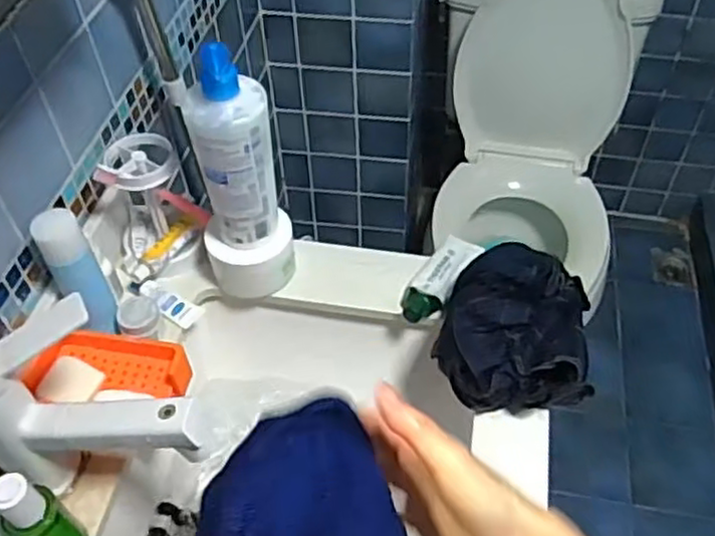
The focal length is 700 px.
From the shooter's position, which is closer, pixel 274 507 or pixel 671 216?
pixel 274 507

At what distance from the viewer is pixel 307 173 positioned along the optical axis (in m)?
1.445

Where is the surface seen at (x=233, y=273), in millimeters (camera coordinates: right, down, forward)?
(-128, 6, 721)

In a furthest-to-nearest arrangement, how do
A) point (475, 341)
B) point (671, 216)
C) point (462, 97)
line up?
point (671, 216) → point (462, 97) → point (475, 341)

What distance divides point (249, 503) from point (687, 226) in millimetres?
1829

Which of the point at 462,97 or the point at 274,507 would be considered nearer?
the point at 274,507

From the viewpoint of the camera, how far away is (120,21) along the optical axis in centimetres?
73.7

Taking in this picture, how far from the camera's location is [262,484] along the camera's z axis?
37.4 centimetres

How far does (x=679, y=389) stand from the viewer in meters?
1.583

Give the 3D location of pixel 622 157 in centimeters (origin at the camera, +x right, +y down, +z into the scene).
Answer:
(68.3, -28.7, 180.8)

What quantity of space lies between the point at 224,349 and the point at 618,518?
0.939 meters

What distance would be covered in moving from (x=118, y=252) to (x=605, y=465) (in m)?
1.134

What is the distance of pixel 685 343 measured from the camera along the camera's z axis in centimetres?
165.8

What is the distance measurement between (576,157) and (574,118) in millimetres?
85

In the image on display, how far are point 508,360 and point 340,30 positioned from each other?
0.771 metres

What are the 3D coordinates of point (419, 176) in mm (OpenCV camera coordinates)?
(168, -250, 1908)

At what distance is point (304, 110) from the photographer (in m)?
1.331

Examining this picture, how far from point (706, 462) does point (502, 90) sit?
894 millimetres

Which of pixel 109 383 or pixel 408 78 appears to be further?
pixel 408 78

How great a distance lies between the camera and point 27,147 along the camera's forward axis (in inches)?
24.38

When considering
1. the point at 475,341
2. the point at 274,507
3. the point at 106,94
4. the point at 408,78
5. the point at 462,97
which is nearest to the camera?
the point at 274,507

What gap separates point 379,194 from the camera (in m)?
1.462

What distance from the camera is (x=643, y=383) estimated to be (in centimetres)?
160.7
